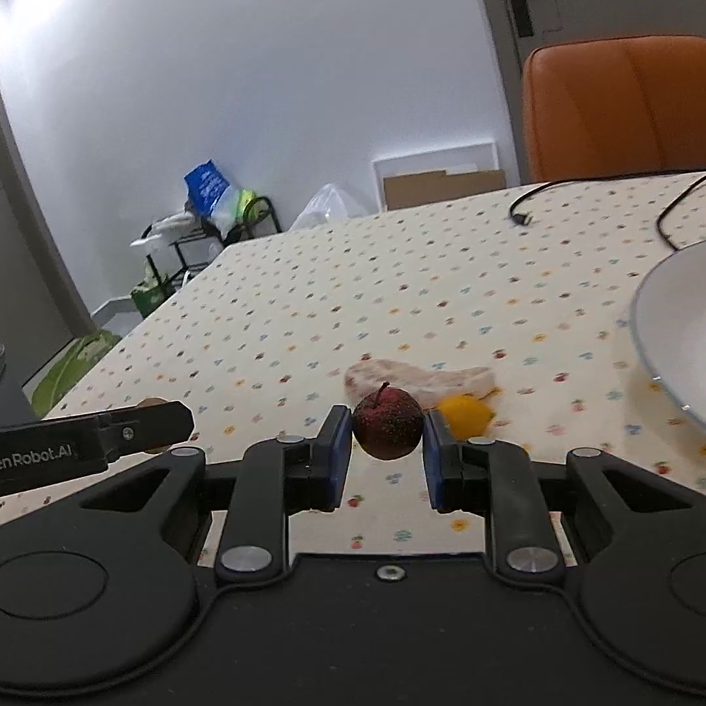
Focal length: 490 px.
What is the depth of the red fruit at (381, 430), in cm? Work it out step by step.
True size ≈ 2.0 cm
Edge pixels: (363, 449), (412, 399)
Size in pixels = sqrt((412 - 363)^2 + (449 - 399)^2) = 70 px
Depth = focal length * true size / size in pixels = 490 * 2.0 / 70 = 14.0 cm
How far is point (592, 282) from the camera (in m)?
0.332
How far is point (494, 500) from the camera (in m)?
0.076
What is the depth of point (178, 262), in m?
2.220
